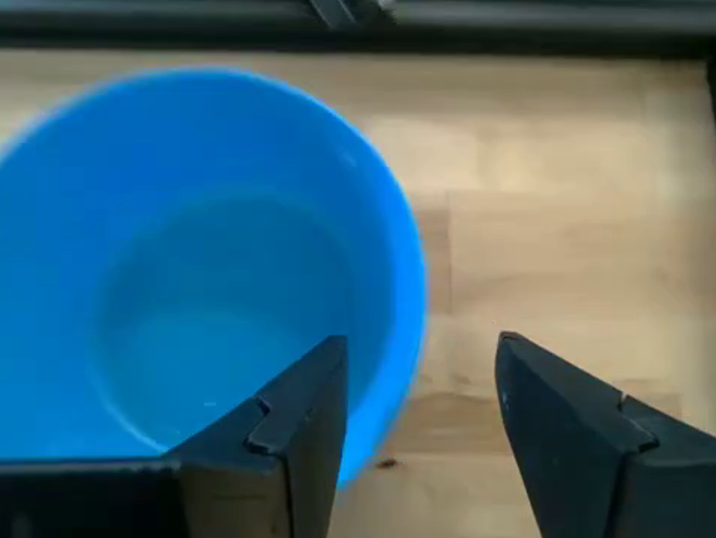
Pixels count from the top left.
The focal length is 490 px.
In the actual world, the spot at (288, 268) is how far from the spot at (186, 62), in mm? 90 millimetres
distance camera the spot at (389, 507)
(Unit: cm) 14.8 centimetres
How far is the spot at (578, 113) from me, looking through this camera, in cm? 17.5 centimetres
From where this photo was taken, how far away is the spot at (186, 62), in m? 0.184 metres
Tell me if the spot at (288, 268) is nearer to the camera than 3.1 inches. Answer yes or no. no
